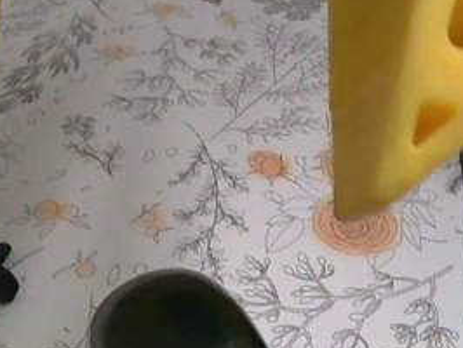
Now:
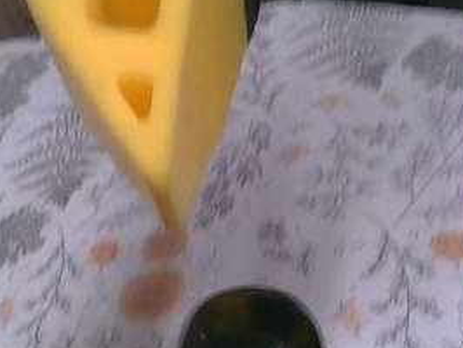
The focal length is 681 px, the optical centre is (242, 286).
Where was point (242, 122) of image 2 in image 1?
[66, 13]
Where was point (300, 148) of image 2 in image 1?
[124, 48]
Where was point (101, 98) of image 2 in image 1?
moved
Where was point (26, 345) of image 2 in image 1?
out of view
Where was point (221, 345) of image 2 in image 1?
on the gripper
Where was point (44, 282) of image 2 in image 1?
out of view
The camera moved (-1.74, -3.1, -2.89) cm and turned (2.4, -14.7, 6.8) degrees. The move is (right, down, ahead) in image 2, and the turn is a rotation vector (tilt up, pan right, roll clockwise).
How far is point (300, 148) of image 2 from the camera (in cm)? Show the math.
In image 1: (124, 48)
Lens distortion: small
Corrected for the turn = (124, 48) rotated by (-2.4, 14.7, -6.8) degrees = (275, 88)
Parallax in y = 88 - 148 = -60 px
Pixels from centre = 88 - 286 = -198 px
Depth = (focal length * move down - pixels from centre * move ahead) / parallax = (681 * (-3.1) - (-198) * (-2.89)) / (-60) = (-2111.1 - 572.22) / (-60) = -2683.32 / (-60) = 44.7 cm
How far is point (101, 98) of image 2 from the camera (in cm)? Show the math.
In image 1: it moved, so can't triangulate
Depth by eye ~ 9.2 cm
